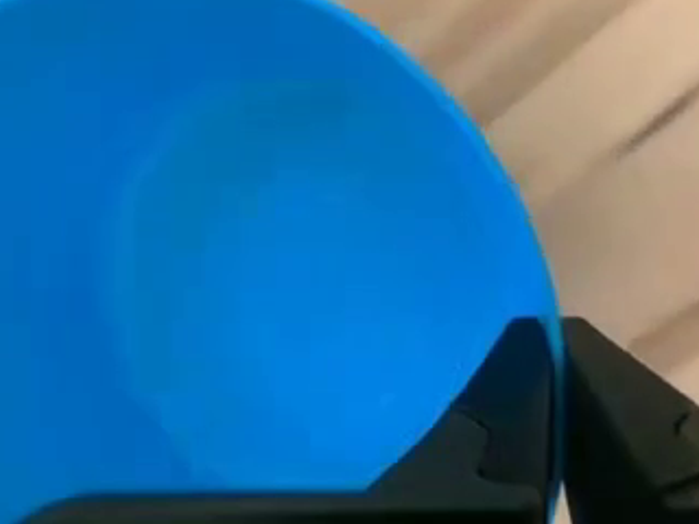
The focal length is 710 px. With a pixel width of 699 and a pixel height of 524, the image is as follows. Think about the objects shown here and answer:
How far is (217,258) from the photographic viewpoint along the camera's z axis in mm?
155

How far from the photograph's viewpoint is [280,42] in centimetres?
12.1

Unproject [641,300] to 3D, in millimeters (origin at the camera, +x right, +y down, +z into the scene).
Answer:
(62, 8, 144)

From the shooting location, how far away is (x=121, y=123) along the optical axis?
5.51 inches

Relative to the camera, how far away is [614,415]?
0.230 feet

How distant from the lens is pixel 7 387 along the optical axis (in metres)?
0.146

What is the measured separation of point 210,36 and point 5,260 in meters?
0.059

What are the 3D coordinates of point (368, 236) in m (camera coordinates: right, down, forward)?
(0.004, -0.005, 0.143)

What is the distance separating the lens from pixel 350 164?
139 millimetres

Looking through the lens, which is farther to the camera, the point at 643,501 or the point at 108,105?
the point at 108,105

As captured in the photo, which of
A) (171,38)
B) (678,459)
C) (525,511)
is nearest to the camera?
(525,511)

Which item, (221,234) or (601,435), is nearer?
(601,435)

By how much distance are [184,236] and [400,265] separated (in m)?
0.046

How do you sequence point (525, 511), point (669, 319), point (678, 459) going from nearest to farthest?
point (525, 511)
point (678, 459)
point (669, 319)

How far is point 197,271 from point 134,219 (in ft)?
0.053

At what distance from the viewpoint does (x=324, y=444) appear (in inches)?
6.11

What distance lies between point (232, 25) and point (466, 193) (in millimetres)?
48

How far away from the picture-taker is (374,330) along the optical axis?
5.81 inches

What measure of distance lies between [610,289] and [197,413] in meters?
0.092

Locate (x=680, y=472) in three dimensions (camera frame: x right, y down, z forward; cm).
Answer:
(2.8, 1.8, 5.7)

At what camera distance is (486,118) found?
0.141m

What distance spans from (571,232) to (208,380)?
0.084 meters

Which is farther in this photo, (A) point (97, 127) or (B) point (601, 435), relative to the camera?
(A) point (97, 127)
